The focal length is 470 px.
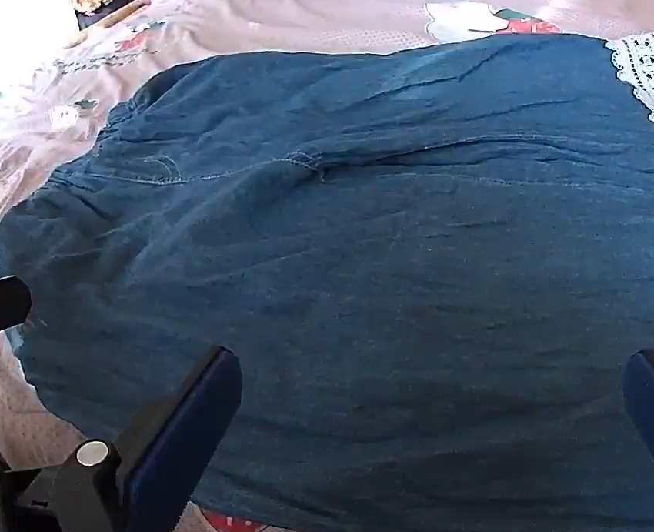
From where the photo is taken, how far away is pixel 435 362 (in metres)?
0.17

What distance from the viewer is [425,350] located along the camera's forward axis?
0.17 meters

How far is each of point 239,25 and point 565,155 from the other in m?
0.51

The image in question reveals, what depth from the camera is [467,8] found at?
0.47m

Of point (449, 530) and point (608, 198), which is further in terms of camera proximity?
point (608, 198)

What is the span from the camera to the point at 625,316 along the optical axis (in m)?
0.15

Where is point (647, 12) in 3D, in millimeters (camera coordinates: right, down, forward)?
(365, -299, 399)

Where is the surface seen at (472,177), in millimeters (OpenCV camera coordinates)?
(75, -46, 233)

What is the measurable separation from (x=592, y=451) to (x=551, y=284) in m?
0.07

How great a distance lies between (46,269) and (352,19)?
439 mm

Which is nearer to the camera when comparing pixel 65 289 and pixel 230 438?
pixel 230 438

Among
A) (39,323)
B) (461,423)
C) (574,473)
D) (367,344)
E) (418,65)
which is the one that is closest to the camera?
(574,473)

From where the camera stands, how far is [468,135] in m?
0.26

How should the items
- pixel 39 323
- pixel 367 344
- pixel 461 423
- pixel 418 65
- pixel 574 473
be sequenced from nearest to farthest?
pixel 574 473, pixel 461 423, pixel 367 344, pixel 39 323, pixel 418 65

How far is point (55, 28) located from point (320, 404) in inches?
75.95

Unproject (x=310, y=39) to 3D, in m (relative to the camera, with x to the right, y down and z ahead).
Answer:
(-0.027, -0.248, 0.482)

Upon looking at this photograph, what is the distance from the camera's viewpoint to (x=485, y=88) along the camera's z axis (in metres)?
0.30

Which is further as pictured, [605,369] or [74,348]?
[74,348]

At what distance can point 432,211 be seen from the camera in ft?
0.72

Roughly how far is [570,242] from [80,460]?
0.639 feet

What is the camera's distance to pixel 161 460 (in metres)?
0.08

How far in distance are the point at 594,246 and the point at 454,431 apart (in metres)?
0.10

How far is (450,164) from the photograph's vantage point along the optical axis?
0.25m
